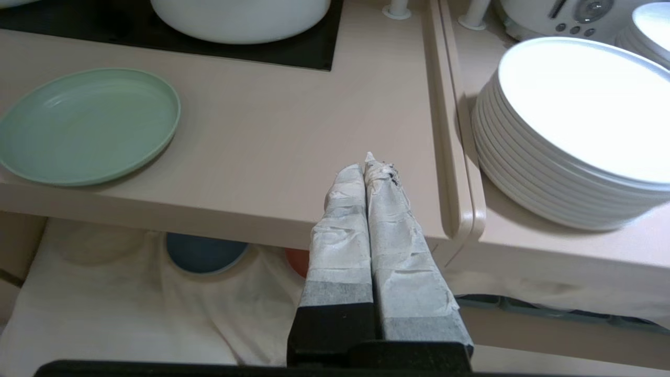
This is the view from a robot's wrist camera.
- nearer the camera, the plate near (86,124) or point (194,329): The plate near (86,124).
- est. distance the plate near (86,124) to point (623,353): 112cm.
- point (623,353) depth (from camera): 76cm.
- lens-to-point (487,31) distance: 63cm.
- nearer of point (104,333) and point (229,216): Point (229,216).
